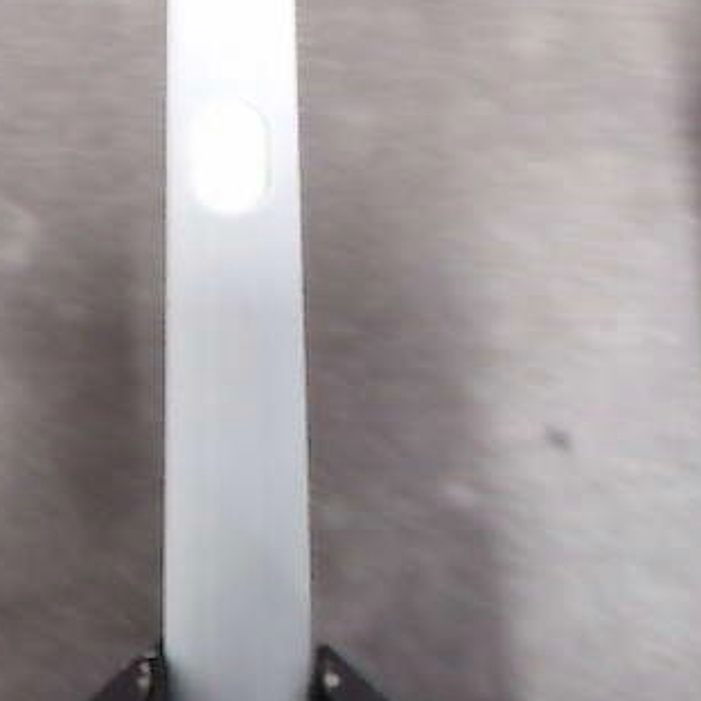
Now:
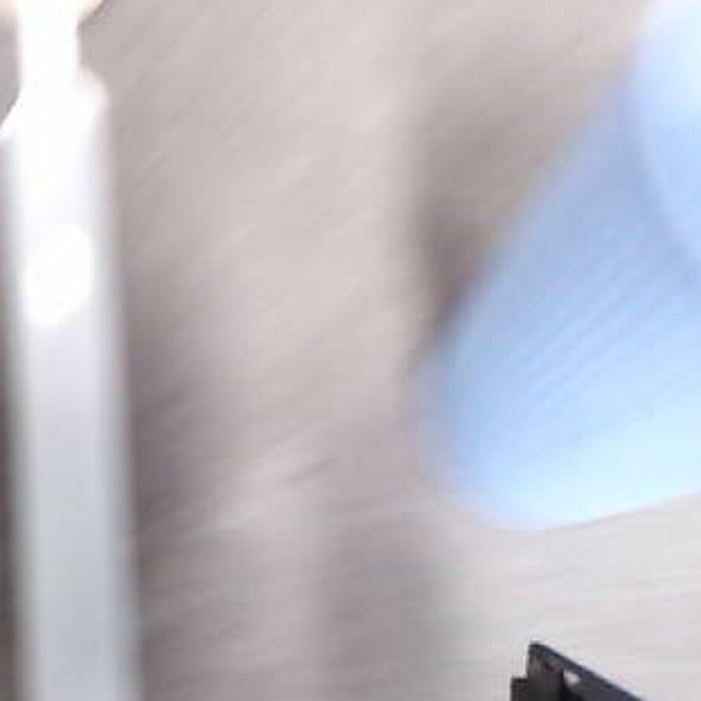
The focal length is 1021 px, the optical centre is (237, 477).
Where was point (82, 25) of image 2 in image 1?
out of view
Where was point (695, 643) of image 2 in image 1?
out of view
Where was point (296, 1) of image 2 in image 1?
out of view
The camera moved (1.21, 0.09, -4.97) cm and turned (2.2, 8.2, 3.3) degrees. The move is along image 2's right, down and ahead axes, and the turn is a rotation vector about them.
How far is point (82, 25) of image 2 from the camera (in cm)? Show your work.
Match in image 1: out of view, so can't triangulate
Depth ≈ 25.5 cm
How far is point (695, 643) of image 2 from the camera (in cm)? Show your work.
Match in image 1: out of view, so can't triangulate
Depth ≈ 24.1 cm
